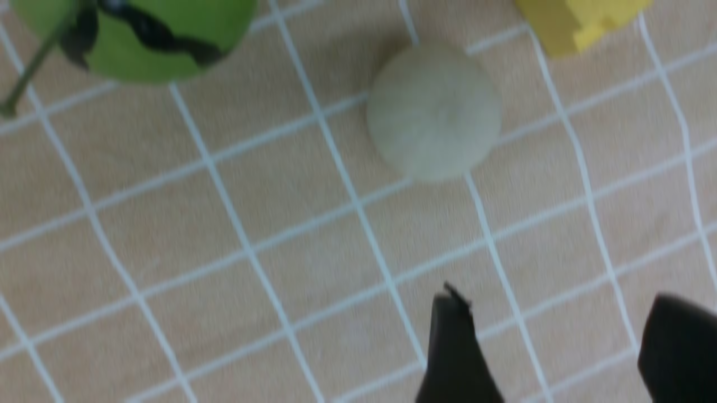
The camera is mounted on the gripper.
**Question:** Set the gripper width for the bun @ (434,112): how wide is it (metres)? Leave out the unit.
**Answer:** 0.056

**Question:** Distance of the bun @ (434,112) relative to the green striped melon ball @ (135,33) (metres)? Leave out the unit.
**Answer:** 0.114

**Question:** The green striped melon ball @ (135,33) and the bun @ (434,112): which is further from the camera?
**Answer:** bun

